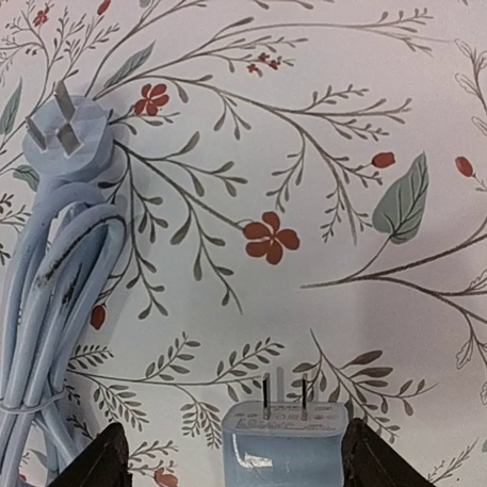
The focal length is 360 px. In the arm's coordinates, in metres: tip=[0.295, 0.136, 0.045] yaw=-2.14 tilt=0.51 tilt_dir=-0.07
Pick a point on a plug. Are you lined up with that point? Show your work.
Plug: pixel (69, 139)
Where the gripper would land: (250, 413)
Gap right in the image ≈ -0.065 m
Gap up in the image ≈ 0.098 m
Image right, in the arm's axes = (cos(yaw), sin(yaw)) = (cos(-2.14), sin(-2.14)) = (-0.539, -0.842)
Image up, in the arm's axes = (-sin(yaw), cos(yaw)) = (0.842, -0.539)
Move = gap right * image right + gap up * image up = -0.065 * (-0.539, -0.842) + 0.098 * (0.842, -0.539) = (0.118, 0.002) m
Goal = tip + move = (0.295, 0.136) + (0.118, 0.002) = (0.413, 0.138) m
Distance to move = sqrt(0.118^2 + 0.002^2) = 0.118 m
Lined up (within 0.02 m)? 0.118 >= 0.02, so no
